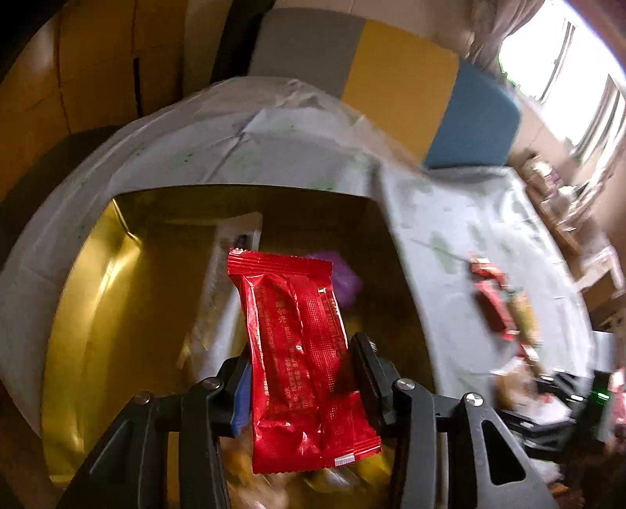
Q: I'm checking: the red snack packet near (301, 352) further than 20 centimetres from the camera?
[A] Yes
[B] No
A: [B]
Q: please estimate depth for the spot at pixel (360, 200)
[A] 13.2 centimetres
[B] 21.3 centimetres
A: [B]
Q: whether the spot at pixel (323, 349) is farther from the viewer than the spot at pixel (110, 269)
[A] No
[B] Yes
A: [A]
Q: Work out how far the spot at pixel (276, 388) is from the camera's viewpoint.
[A] 8.9 centimetres
[B] 3.9 centimetres
[C] 5.9 centimetres
[D] 2.5 centimetres
A: [A]
Q: What's nearer the camera in this picture, the spot at pixel (265, 77) or the spot at pixel (497, 374)?
[A] the spot at pixel (497, 374)
[B] the spot at pixel (265, 77)
A: [A]
Q: How far into the scene is the spot at pixel (241, 260), counting from the camera?
[A] 12.1 centimetres
[B] 7.4 centimetres
[C] 19.8 centimetres
A: [A]
Q: The red snack packet near (301, 352) from the spot at pixel (323, 349), distance?
A: 1.0 centimetres
Q: What is the distance between the spot at pixel (241, 260) and the spot at pixel (110, 269), measured point to point?
[A] 8.6 centimetres
[B] 17.2 centimetres
[C] 4.3 centimetres
A: [B]
